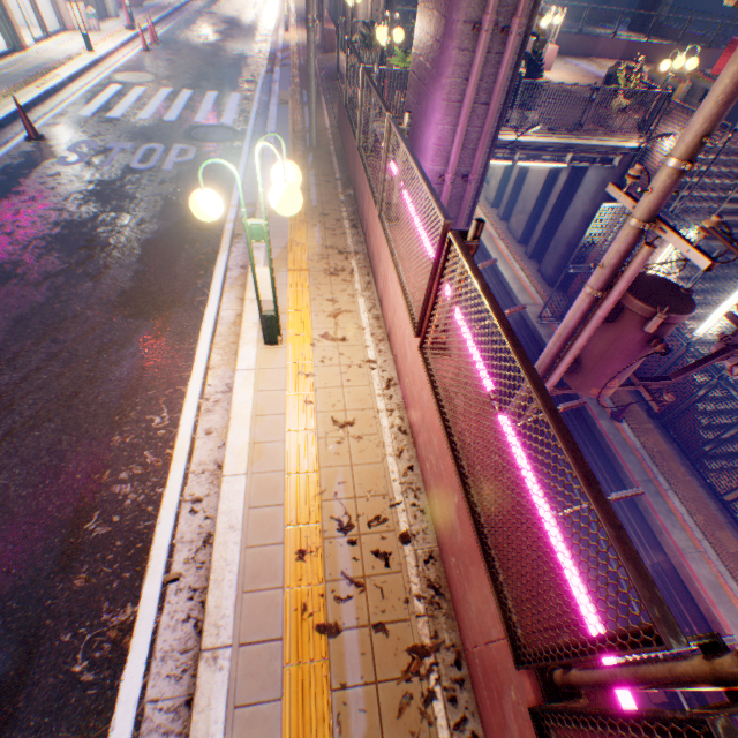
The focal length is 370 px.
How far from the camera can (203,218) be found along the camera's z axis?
3375 millimetres

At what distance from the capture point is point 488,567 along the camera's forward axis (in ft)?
7.38

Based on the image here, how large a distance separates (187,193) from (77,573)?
7.26 m

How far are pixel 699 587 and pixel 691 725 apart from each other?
457 inches

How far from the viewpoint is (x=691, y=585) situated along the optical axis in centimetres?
921

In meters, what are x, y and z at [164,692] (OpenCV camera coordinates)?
(-1.51, 2.38, 2.71)

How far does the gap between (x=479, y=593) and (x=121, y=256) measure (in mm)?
6947

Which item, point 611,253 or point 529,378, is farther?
point 611,253

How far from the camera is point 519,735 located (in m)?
2.07

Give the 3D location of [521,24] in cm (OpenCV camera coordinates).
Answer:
(262, -590, 632)

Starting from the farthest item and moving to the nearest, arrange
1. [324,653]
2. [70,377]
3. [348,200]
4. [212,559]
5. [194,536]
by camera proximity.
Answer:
[348,200], [70,377], [194,536], [212,559], [324,653]

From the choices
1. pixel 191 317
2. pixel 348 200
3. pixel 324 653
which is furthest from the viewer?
pixel 348 200

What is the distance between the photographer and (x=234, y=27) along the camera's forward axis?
21.3 m

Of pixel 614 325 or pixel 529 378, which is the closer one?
pixel 529 378

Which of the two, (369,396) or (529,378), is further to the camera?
(369,396)

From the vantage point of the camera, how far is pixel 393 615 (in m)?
2.99

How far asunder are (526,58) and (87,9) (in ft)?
62.3

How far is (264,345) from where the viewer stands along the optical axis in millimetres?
4816

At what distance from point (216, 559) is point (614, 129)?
16.1m

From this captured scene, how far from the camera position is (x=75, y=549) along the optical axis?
3.28 meters

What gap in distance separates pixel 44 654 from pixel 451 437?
3503 millimetres

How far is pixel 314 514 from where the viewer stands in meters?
3.45

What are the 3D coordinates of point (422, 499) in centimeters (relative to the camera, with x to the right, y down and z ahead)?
(52, 128, 361)
